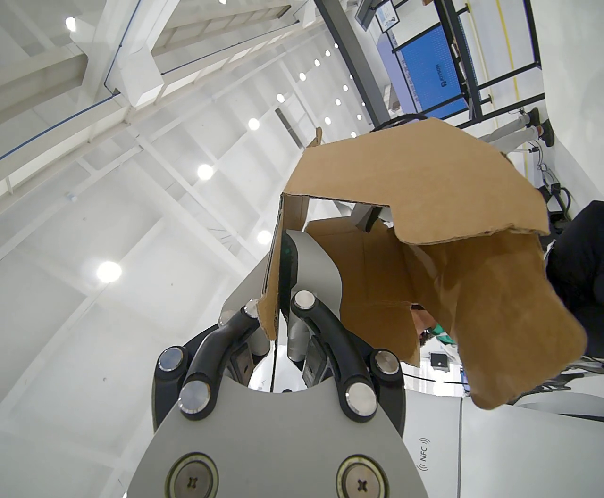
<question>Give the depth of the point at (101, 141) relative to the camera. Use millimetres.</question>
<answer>2760 mm from the camera.</answer>
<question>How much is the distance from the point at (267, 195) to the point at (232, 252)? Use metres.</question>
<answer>Looks like 1.231 m.</answer>
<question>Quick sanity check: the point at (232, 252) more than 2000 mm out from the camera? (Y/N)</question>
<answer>Y</answer>
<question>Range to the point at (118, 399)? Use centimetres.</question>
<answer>Somewhere near 254.5 cm.</answer>
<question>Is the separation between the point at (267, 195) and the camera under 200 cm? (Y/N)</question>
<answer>N</answer>
